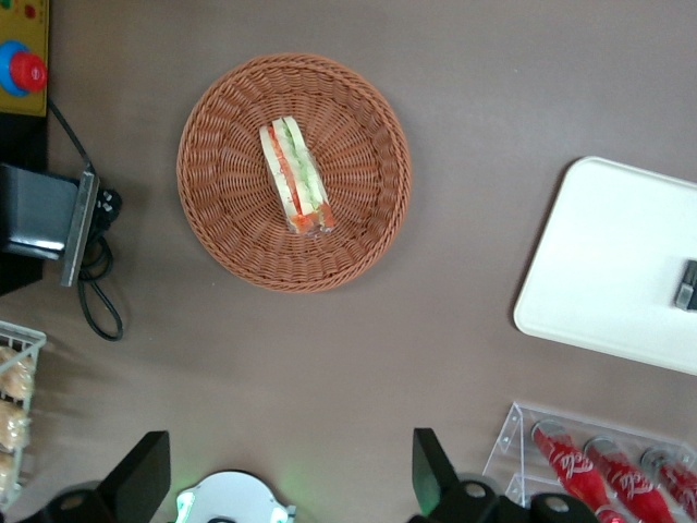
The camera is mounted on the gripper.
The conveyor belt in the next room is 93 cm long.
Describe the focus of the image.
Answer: The image is mostly sharp, with objects clearly in focus.
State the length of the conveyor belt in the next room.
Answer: 93 cm
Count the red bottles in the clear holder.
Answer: three
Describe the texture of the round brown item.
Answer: woven wicker
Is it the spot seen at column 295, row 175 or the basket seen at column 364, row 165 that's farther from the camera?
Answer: The basket is further.
